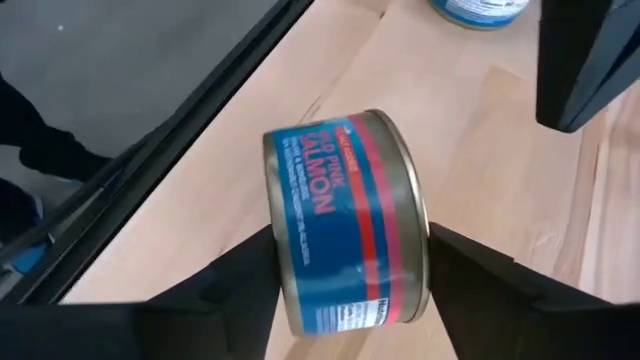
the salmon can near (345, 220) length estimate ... 7cm
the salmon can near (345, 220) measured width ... 4cm
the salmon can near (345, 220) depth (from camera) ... 9cm
